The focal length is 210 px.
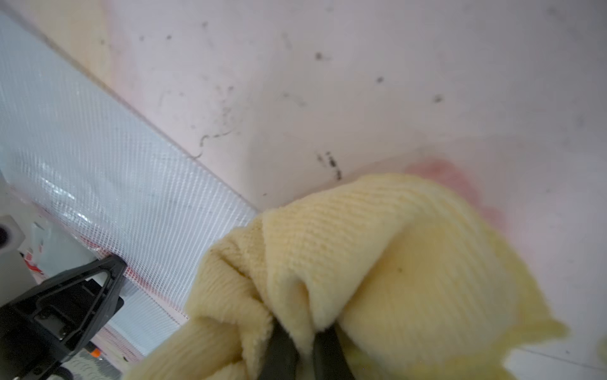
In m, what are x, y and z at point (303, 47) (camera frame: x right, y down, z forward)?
(0.001, -0.046, 0.074)

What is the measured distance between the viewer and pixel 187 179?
124 mm

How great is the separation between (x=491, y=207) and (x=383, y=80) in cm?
5.7

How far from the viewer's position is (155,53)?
9.5 cm

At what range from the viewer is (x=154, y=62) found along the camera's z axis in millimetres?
97

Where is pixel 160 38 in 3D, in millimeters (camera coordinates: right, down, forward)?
(-60, -60, 91)

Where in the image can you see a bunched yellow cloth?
(394, 263)

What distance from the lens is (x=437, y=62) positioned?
6.4cm

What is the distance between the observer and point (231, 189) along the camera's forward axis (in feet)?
0.378

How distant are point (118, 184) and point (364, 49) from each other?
17.4 cm

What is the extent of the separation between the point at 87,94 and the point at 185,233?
9.4 cm

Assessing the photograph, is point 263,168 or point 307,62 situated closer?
point 307,62

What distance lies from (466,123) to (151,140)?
147 mm

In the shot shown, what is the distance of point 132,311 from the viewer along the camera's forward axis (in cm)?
27.4

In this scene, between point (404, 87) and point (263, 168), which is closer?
point (404, 87)

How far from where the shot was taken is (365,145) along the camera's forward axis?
0.267 feet

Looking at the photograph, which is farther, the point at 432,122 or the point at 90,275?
the point at 90,275

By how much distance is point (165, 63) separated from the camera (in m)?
0.095
